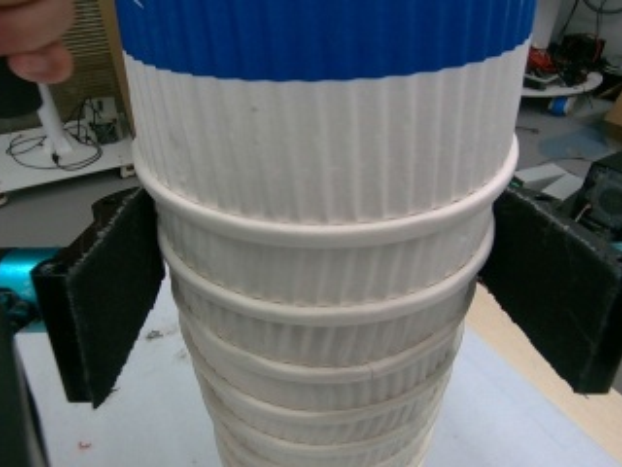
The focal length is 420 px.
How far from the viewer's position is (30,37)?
0.14 metres

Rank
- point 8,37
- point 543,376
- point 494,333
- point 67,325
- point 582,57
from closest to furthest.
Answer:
point 67,325 → point 8,37 → point 543,376 → point 494,333 → point 582,57

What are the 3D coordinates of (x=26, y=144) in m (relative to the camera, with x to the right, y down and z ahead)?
(-1.434, -0.446, 2.036)

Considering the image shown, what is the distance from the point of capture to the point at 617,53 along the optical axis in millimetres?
2762

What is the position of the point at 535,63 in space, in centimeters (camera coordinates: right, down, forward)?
(128.3, -97.6, 247.8)

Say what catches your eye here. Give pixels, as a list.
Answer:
- blue-banded cup (323,30)

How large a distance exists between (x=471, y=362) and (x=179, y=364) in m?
0.27

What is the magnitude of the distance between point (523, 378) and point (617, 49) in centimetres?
320.9

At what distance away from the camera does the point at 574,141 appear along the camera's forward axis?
2.24m

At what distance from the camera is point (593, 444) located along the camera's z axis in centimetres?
34.0

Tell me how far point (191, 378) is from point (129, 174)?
5.674 ft

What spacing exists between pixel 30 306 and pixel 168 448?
30.8cm

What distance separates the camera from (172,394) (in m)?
0.37

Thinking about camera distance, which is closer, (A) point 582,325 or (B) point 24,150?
(A) point 582,325

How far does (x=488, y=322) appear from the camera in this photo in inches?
17.34

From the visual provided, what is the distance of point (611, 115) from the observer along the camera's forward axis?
2.19 meters

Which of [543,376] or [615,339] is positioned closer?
[615,339]

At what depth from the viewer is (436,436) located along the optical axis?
0.34 metres
